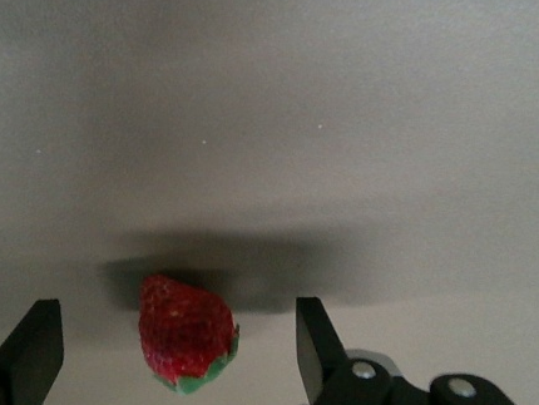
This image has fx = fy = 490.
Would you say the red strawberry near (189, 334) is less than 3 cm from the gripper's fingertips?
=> Yep
